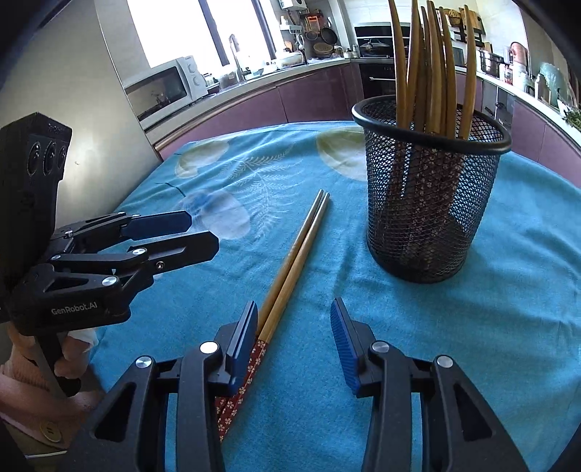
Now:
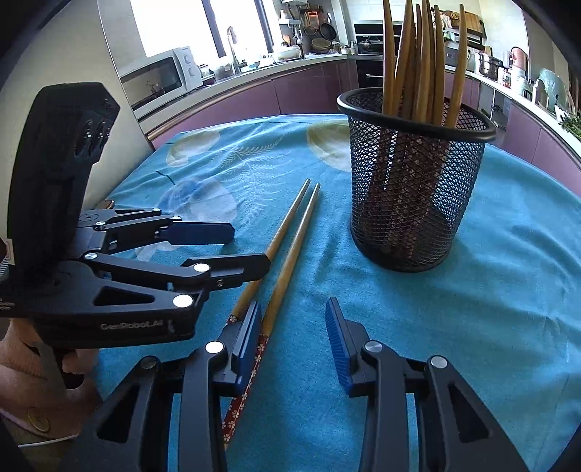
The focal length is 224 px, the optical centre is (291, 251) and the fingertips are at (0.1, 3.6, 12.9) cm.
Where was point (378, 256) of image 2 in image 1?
[396, 268]
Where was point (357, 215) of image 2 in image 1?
[374, 227]
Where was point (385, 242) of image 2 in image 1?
[402, 255]
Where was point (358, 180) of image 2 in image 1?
[375, 192]
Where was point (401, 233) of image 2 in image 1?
[419, 246]
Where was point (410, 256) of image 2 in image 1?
[427, 267]
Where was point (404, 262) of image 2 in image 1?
[422, 273]
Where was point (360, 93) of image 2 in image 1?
[372, 102]
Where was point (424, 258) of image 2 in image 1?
[441, 269]
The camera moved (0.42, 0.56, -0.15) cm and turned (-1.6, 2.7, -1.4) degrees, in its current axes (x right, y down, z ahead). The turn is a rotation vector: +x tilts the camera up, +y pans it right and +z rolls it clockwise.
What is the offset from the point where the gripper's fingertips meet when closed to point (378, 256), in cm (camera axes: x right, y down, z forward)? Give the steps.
Same point in image 1: (396, 268)
Lens distortion: small
With the camera's turn undone = (396, 268) rotated by (1.6, -2.7, 1.4) degrees = (383, 264)
Parallax in y = 264 − 256 = 8 px, too small to triangulate
Depth ≈ 13.7 cm
Right of the camera ≈ 5.6 cm
Down from the camera ≈ 0.3 cm
Offset = (right, down, depth) − fingertips = (5.6, 0.3, 13.7) − (0.1, 3.6, 12.9) = (5.5, -3.3, 0.8) cm
Between the fingers? no
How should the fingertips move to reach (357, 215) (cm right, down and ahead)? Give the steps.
Same point in image 1: (374, 227)
Lens distortion: small
With the camera's turn undone = (374, 227) rotated by (1.6, -2.7, 1.4) degrees = (363, 223)
Parallax in y = 223 − 215 = 8 px, too small to triangulate
Depth ≈ 14.0 cm
Right of the camera ≈ 4.3 cm
Down from the camera ≈ -2.4 cm
Offset = (right, down, depth) − fingertips = (4.3, -2.4, 14.0) − (0.1, 3.6, 12.9) = (4.2, -6.0, 1.1) cm
Between the fingers? no
